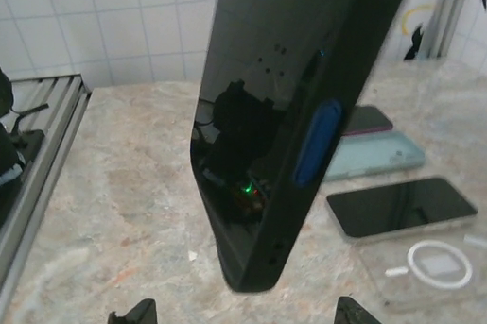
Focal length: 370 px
(1) If you had to point to where the phone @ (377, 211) is, would you point right or left of centre?
Solution: Right
(2) Mirror this picture across its vertical midline: is the phone now left or right of centre?
Solution: Left
(3) When rendering a z-buffer whose values increase with distance from the camera, which has the larger value, the blue side button @ (326, 118) or the phone?
Solution: The phone
(4) If you slide a sheet of paper up over the printed photo from its bottom edge, which of the blue side button @ (326, 118) or the phone gets hidden first?
Solution: The phone
